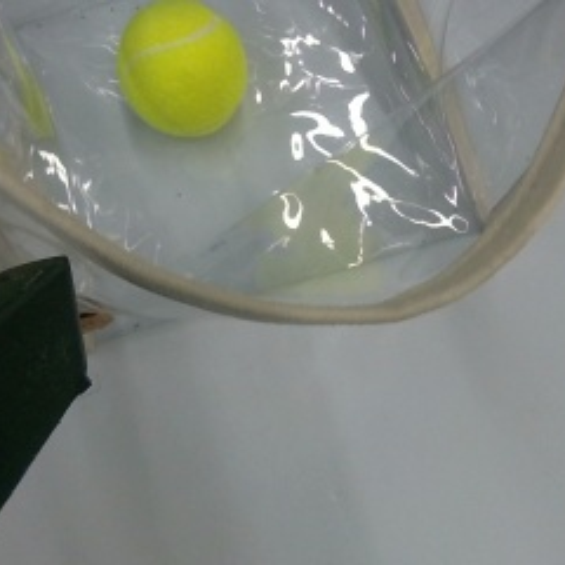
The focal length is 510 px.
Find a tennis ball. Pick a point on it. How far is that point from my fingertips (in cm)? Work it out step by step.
Where the fingertips would meet: at (338, 312), depth ~ 11.2 cm
Tennis ball: at (180, 60), depth ~ 24.6 cm
Ahead = object depth - fingertip depth = 24.6 - 11.2 = 13.4 cm
Right of the fingertips ~ -6.6 cm
Down from the fingertips ~ -11.4 cm
Distance = sqrt(ahead**2 + right**2 + down**2) = sqrt(13.4**2 + (-6.6)**2 + (-11.4)**2) = 18.8 cm
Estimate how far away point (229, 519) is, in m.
0.277
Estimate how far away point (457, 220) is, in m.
0.301
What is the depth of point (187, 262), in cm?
29.4
